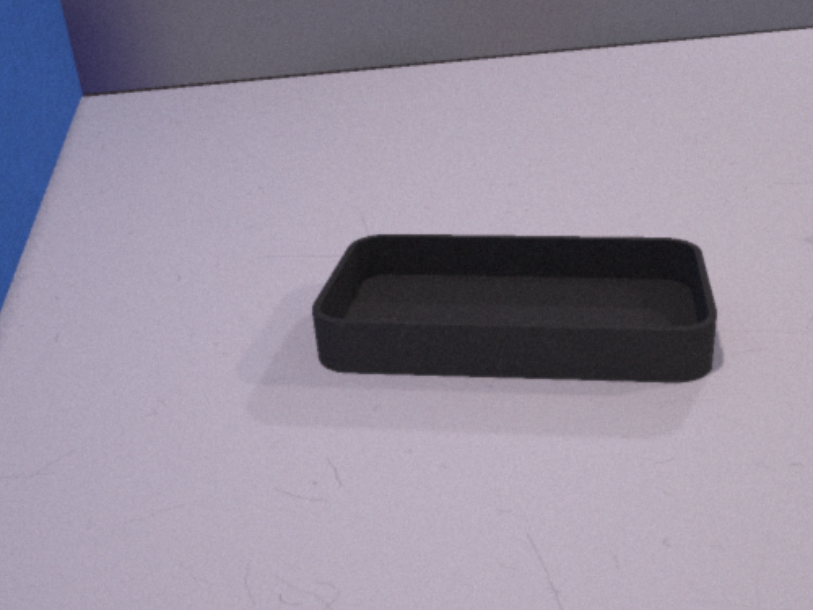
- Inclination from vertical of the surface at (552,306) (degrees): 90
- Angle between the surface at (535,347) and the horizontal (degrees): 90
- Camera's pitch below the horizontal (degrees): 26
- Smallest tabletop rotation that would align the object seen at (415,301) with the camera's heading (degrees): 77
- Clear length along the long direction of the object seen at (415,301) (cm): 17.5
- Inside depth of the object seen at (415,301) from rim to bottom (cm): 2.2
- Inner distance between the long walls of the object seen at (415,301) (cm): 9.6
